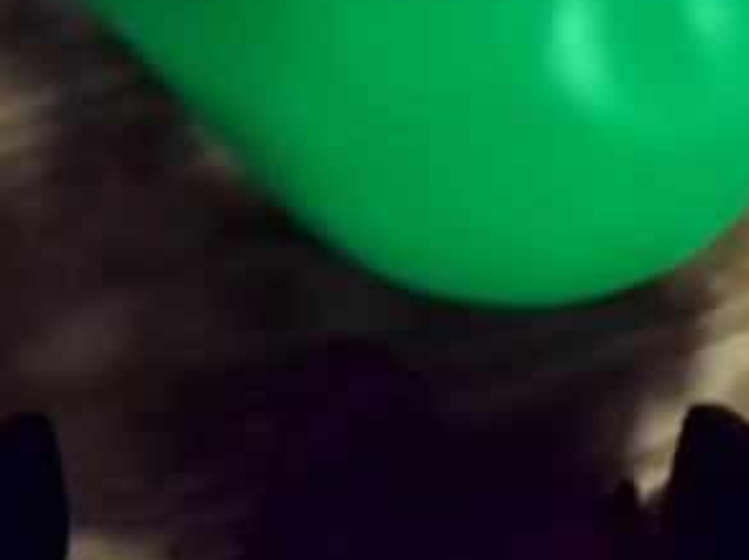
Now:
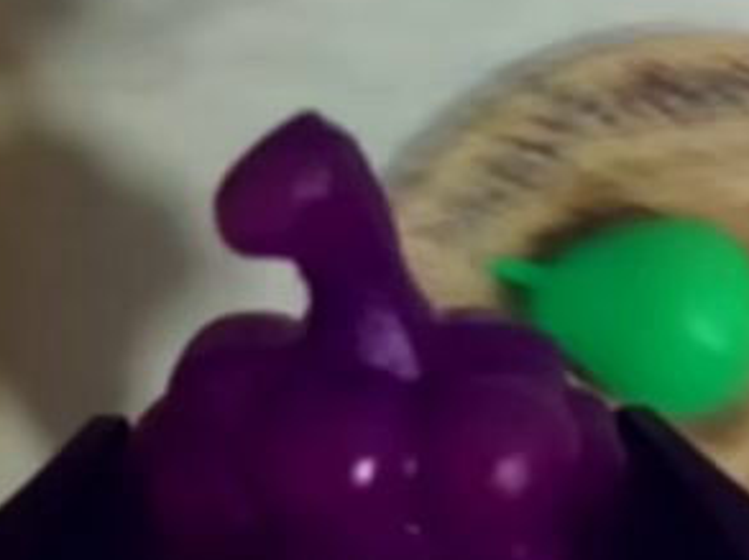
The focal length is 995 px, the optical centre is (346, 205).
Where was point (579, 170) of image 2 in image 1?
out of view
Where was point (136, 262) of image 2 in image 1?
out of view
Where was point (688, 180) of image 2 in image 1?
out of view
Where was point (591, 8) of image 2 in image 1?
out of view
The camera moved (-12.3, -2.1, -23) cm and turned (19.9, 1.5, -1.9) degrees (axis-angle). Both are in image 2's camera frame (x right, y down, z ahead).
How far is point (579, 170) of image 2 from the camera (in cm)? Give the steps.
Match in image 1: out of view, so can't triangulate
Depth ≈ 36.8 cm
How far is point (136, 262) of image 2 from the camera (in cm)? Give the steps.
Match in image 1: out of view, so can't triangulate
Depth ≈ 35.6 cm
